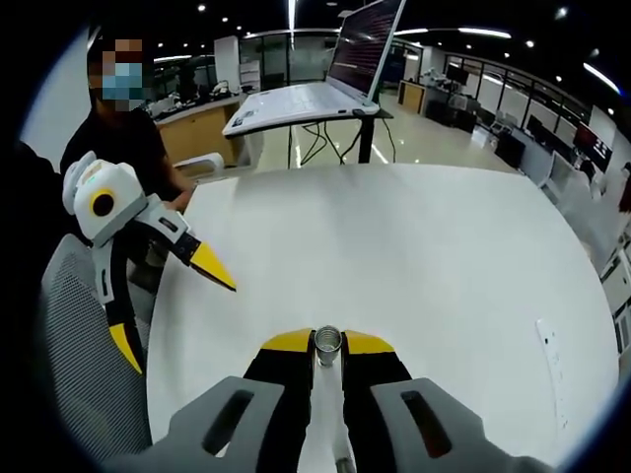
(1) How far away does the spot at (x=206, y=153) sit from the point where this was shot? Round it. Tell me briefly.
Solution: That's 66 inches.
(2) what is distance between the spot at (x=198, y=391) and the spot at (x=384, y=223)
Round it. Tell me briefly.
Solution: Best guess: 14 inches.
(3) In three-dimensional space, how far apart are the spot at (x=206, y=153) and the spot at (x=424, y=228)? Round it. Tell me briefly.
Solution: My estimate is 81 inches.
(4) distance camera the spot at (x=444, y=283)
Round it. Tell me briefly.
Solution: The camera is 10 inches from the spot at (x=444, y=283).
(5) For this image, determine the depth of the spot at (x=424, y=228). Round it. Tell me briefly.
Solution: The camera is 12 inches from the spot at (x=424, y=228).
(6) Figure out whether the spot at (x=325, y=114) or the spot at (x=186, y=294) is nearer the camera. Tell me briefly.
Solution: The spot at (x=186, y=294) is in front.
(7) Does the spot at (x=198, y=391) lie farther from the camera than the spot at (x=384, y=223)? (Y/N)
Solution: N.
